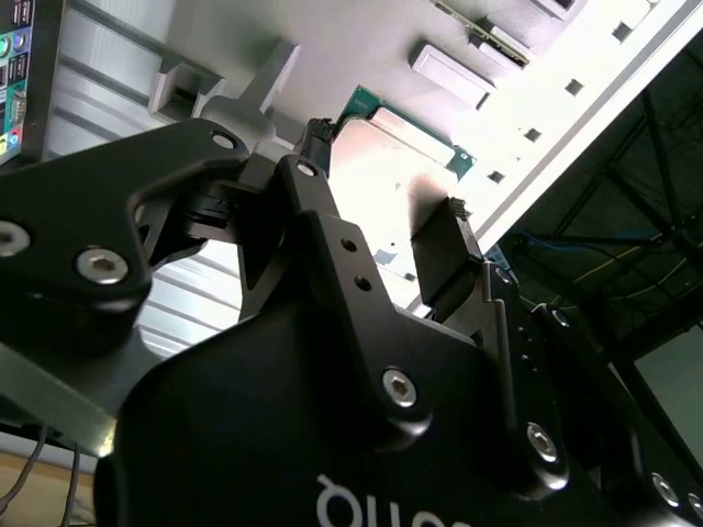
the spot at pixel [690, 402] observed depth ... 107.7 cm
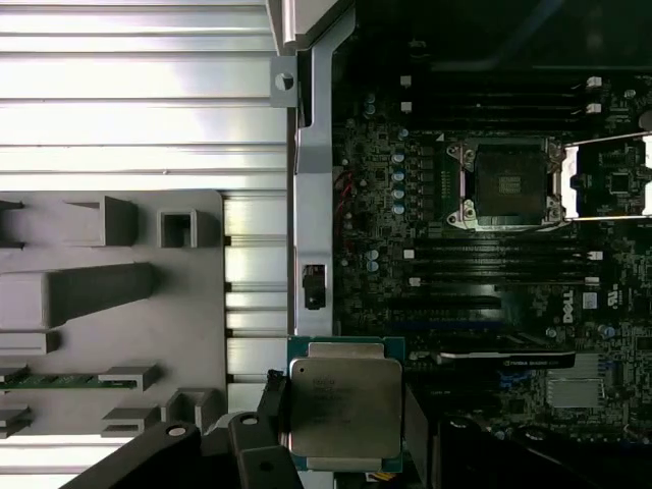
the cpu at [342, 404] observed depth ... 15.2 cm
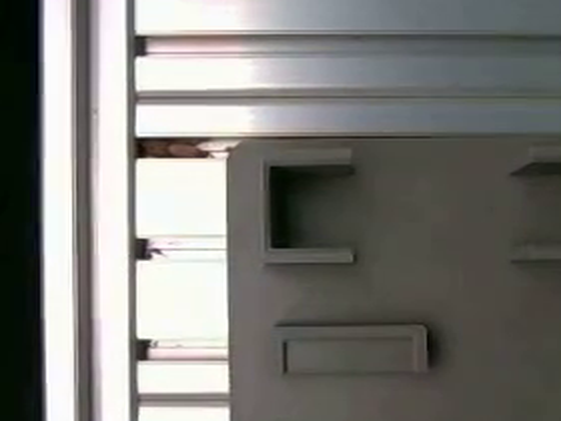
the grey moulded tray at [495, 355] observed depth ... 29.7 cm
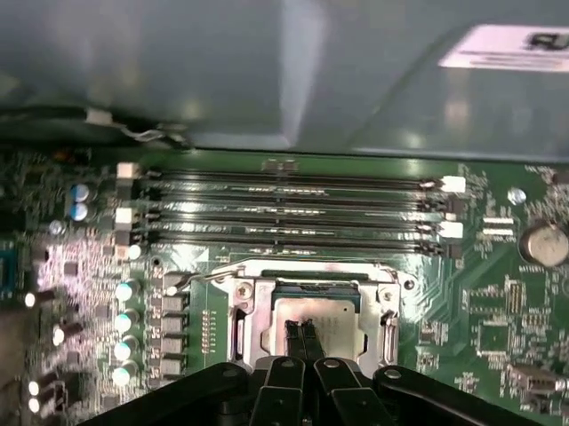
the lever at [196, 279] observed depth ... 17.8 cm
